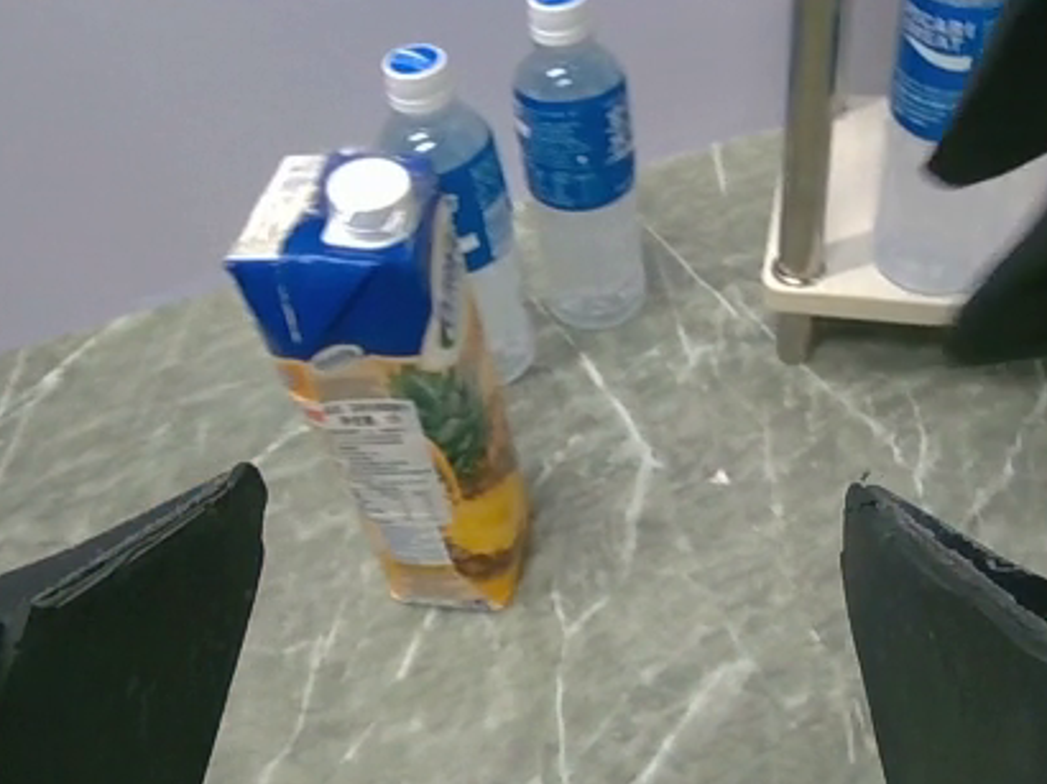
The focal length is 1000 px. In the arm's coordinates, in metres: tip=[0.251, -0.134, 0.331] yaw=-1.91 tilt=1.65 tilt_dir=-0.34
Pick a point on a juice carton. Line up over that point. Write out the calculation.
Juice carton: at (348, 261)
Where the gripper would land: below the image
Error right in the image ≈ -0.089 m
Error up in the image ≈ 0.177 m
Image right, in the arm's axes = (cos(yaw), sin(yaw)) = (cos(-1.91), sin(-1.91)) = (-0.333, -0.943)
Image up, in the arm's axes = (-sin(yaw), cos(yaw)) = (0.943, -0.333)
Move = error right * image right + error up * image up = -0.089 * (-0.333, -0.943) + 0.177 * (0.943, -0.333) = (0.197, 0.025) m
New position = tip + move = (0.251, -0.134) + (0.197, 0.025) = (0.448, -0.109) m
Distance to move = sqrt(0.197^2 + 0.025^2) = 0.199 m
Lined up before the move (within 0.02 m)? 0.199 >= 0.02, so no
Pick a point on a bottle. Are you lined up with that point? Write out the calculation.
Bottle: at (570, 80)
Where the gripper would land: below the image
Error right in the image ≈ -0.023 m
Error up in the image ≈ 0.382 m
Image right, in the arm's axes = (cos(yaw), sin(yaw)) = (cos(-1.91), sin(-1.91)) = (-0.333, -0.943)
Image up, in the arm's axes = (-sin(yaw), cos(yaw)) = (0.943, -0.333)
Move = error right * image right + error up * image up = -0.023 * (-0.333, -0.943) + 0.382 * (0.943, -0.333) = (0.368, -0.106) m
New position = tip + move = (0.251, -0.134) + (0.368, -0.106) = (0.619, -0.240) m
Distance to move = sqrt(0.368^2 + (-0.106)^2) = 0.383 m
Lined up (within 0.02 m)? 0.383 >= 0.02, so no
